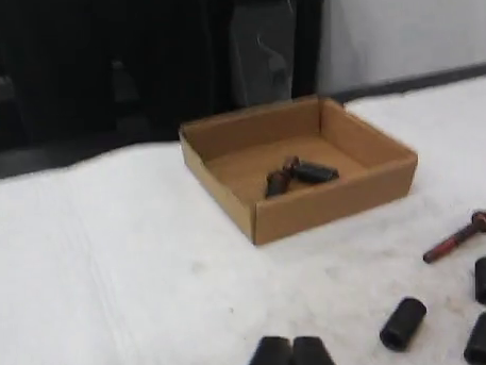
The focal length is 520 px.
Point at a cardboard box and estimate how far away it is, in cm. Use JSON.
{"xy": [231, 150], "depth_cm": 49.1}
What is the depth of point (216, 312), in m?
0.323
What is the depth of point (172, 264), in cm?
35.9
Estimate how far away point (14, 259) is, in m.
0.360
